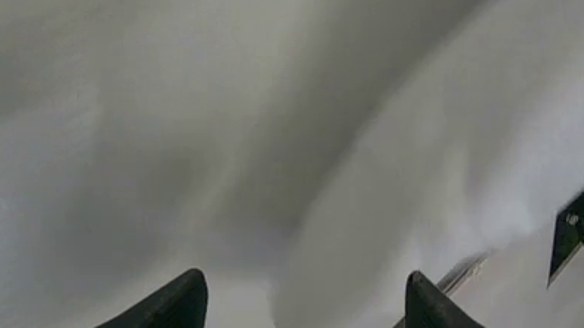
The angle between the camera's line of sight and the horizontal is 45°.
